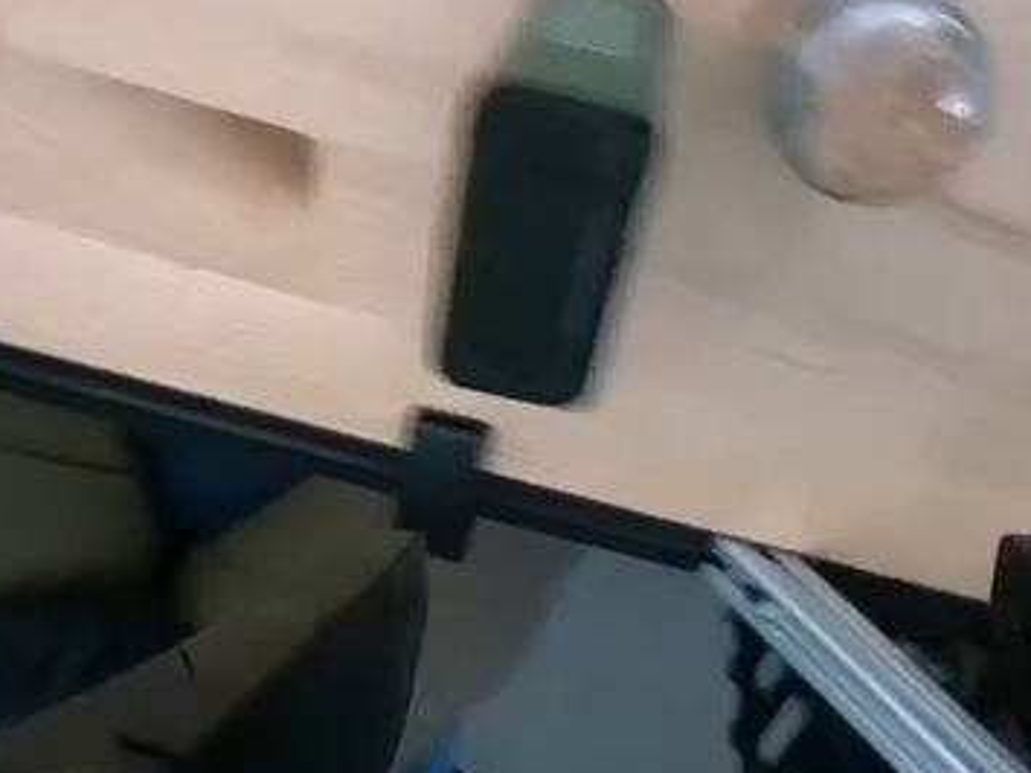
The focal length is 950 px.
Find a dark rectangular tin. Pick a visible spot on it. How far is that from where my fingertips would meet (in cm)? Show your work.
Where the fingertips would meet: at (713, 566), depth ≈ 10.9 cm
Dark rectangular tin: at (553, 225), depth ≈ 15.3 cm
Ahead = object depth − fingertip depth = 15.3 − 10.9 = 4.4 cm
Right of the fingertips ≈ -2.2 cm
Down from the fingertips ≈ -4.8 cm
Distance = √(ahead² + right² + down²) = √(4.4² + (-2.2)² + (-4.8)²) = 6.9 cm
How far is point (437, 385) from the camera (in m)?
0.28
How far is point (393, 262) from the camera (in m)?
0.25
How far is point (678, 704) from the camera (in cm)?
155.4
